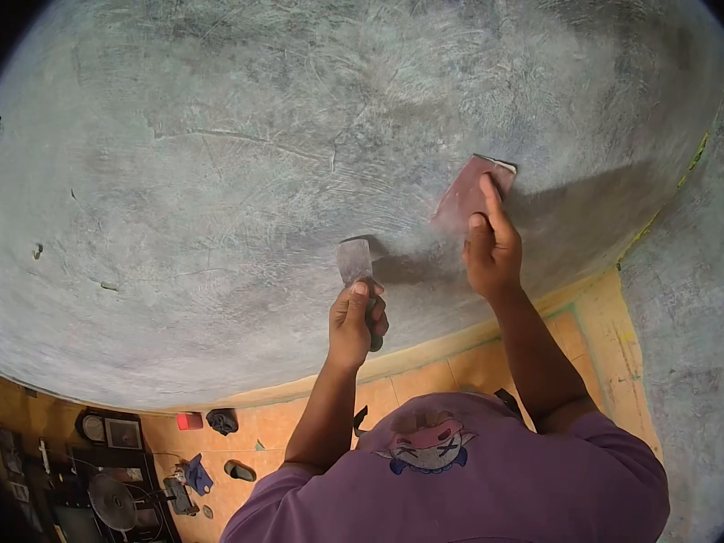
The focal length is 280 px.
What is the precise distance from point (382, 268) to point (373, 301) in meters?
0.06

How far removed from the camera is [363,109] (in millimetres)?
180

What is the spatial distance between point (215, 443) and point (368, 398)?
1201mm

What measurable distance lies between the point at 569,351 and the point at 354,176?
1503mm

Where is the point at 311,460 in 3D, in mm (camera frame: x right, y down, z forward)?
(-77, 270, 331)

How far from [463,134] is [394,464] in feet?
1.06

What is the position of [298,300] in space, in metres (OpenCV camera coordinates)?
(-0.100, 0.045, 0.429)

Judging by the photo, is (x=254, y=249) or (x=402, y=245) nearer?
(x=254, y=249)

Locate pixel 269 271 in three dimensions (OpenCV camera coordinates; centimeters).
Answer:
(-11.7, -0.1, 33.9)

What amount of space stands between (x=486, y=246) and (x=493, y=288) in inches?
1.98

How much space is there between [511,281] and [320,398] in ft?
0.96

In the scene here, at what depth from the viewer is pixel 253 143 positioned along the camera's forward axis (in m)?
0.18

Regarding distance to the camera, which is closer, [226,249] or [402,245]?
[226,249]

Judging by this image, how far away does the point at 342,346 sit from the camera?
33.6cm

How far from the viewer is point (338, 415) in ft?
1.16

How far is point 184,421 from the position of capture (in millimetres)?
1461

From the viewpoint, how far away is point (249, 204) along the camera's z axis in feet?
0.77

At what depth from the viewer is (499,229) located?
272 millimetres

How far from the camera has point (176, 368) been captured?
23.98 inches

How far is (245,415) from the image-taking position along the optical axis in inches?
58.13
